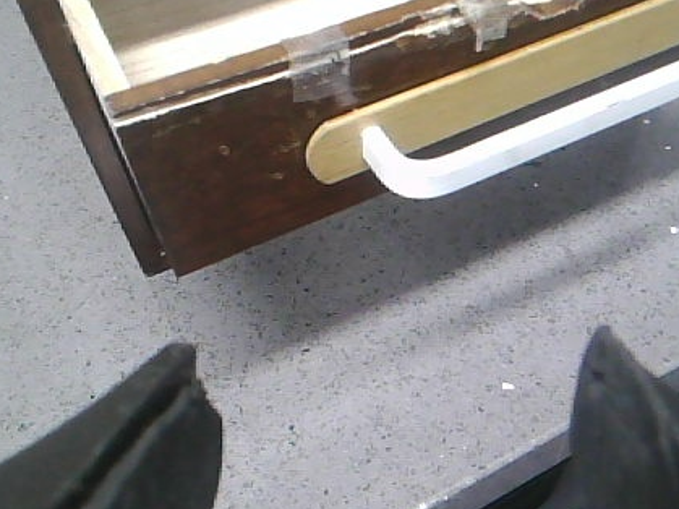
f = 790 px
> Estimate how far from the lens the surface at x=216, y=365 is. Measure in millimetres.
It's roughly 402 millimetres from the lens.
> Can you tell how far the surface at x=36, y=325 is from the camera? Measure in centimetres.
About 42.9 centimetres from the camera.
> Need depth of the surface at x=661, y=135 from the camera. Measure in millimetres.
The depth is 469 millimetres.
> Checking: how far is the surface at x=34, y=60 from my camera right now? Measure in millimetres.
Estimated at 574 millimetres.
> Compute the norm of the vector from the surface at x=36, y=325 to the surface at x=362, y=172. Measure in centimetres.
Roughly 22.6 centimetres in a straight line.
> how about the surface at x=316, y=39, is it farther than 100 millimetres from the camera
yes
